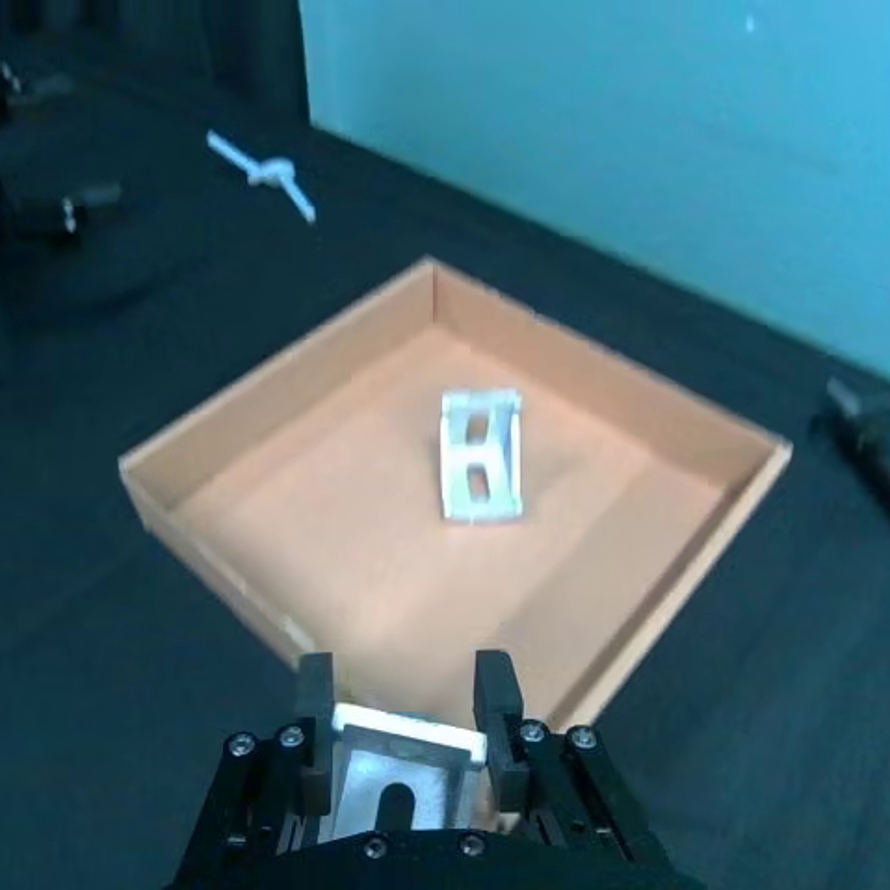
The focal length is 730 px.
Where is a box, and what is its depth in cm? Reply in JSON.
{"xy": [290, 489], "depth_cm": 34.5}
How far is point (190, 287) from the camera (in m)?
0.454
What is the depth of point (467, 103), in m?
0.828
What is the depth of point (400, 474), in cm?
34.9
